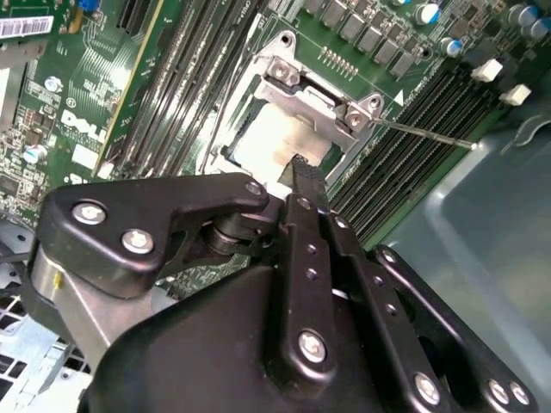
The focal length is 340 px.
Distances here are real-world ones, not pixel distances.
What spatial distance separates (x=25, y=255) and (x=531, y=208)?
0.287 meters

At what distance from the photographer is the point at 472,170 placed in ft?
0.628

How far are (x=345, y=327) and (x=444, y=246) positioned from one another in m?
0.122

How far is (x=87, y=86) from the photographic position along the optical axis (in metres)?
0.179

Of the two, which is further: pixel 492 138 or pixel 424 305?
pixel 492 138

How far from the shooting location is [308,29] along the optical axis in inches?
6.41

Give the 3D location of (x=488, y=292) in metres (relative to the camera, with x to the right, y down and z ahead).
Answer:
(0.092, 0.037, 0.145)

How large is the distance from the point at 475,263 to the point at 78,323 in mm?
161

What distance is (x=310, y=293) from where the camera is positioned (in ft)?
0.246

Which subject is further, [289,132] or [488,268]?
[289,132]

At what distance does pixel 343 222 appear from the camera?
5.05 inches

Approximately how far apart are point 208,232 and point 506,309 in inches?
4.75

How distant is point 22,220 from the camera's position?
0.224 metres

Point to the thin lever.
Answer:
[426, 134]

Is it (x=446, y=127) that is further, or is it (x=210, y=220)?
(x=446, y=127)

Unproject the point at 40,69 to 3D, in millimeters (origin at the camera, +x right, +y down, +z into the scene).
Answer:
(-121, -70, 175)

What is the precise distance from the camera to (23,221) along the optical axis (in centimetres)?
22.4

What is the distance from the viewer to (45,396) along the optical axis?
7.24 inches
